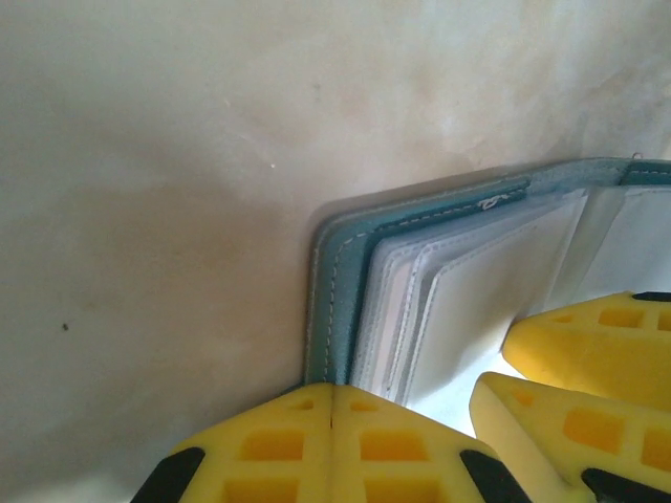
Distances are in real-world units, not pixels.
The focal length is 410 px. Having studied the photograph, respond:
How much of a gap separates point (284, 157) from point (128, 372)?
4.2 centimetres

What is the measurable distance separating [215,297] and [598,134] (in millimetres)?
112

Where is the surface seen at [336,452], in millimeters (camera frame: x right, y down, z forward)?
(1, 31, 64)

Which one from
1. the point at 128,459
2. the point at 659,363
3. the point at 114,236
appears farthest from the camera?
the point at 659,363

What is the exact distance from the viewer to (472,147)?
0.086m

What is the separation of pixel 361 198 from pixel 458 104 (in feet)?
0.085

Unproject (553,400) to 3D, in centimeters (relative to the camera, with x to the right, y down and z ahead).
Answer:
(4.9, 3.2, 8.9)

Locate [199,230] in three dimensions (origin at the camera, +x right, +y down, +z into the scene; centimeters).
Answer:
(-1.9, -0.4, 6.0)

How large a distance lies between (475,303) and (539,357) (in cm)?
3.7

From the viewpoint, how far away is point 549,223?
0.341ft

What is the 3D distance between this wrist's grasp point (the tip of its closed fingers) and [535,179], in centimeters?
7.3

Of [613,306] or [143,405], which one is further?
[613,306]

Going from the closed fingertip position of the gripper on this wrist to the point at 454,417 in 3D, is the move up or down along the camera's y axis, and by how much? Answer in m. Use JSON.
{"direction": "down", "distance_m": 0.020}

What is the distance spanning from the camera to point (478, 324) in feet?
0.358

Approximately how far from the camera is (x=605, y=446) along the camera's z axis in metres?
0.081

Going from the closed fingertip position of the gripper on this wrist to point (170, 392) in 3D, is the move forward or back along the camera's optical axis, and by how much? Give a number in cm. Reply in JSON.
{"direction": "back", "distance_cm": 2.1}

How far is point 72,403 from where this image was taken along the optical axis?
0.206 ft

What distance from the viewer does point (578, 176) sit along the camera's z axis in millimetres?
111

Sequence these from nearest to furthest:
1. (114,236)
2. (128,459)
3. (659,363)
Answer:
(114,236)
(128,459)
(659,363)

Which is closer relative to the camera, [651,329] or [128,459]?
[128,459]

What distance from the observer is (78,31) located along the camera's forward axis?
4.1 cm

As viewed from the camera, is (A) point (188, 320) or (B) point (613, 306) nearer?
(A) point (188, 320)

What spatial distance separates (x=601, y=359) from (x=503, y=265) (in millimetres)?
41

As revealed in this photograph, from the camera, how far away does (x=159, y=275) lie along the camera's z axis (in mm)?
60

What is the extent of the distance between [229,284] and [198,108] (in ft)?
0.094

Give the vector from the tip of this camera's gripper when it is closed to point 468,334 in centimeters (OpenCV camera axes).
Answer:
(3.6, -1.3, 1.5)

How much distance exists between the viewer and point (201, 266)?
6.4cm
